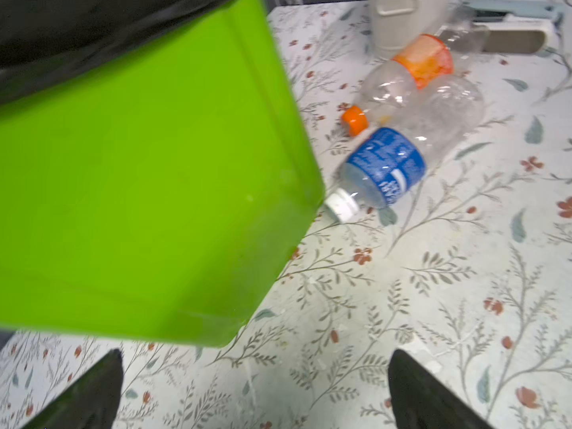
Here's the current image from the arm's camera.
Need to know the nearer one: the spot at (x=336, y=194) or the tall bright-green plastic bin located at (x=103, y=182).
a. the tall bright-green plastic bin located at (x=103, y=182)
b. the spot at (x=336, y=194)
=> a. the tall bright-green plastic bin located at (x=103, y=182)
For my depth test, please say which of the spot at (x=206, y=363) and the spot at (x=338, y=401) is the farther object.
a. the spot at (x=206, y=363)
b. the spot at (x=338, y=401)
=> a. the spot at (x=206, y=363)
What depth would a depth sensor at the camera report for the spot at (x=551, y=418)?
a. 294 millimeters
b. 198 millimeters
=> b. 198 millimeters
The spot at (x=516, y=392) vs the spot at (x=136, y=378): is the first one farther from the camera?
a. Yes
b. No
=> b. No
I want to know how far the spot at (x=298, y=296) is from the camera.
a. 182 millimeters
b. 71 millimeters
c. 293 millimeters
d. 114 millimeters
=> c. 293 millimeters
